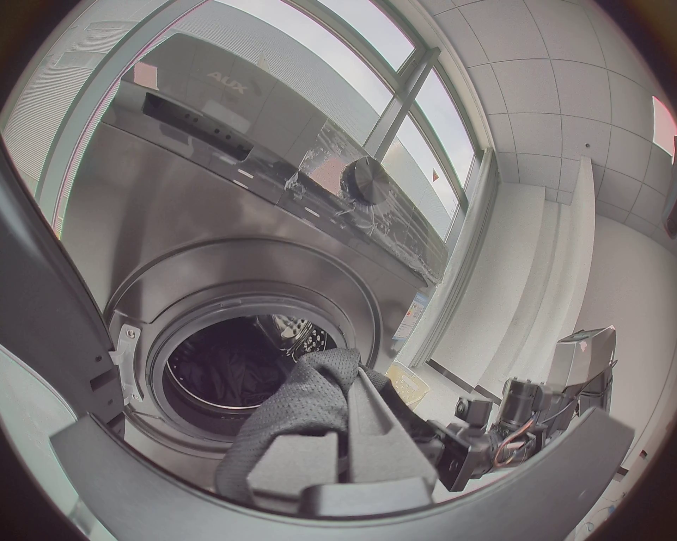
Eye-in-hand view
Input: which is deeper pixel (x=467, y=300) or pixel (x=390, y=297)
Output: pixel (x=467, y=300)
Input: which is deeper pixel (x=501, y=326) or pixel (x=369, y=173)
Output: pixel (x=501, y=326)
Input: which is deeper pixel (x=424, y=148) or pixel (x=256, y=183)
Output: pixel (x=424, y=148)
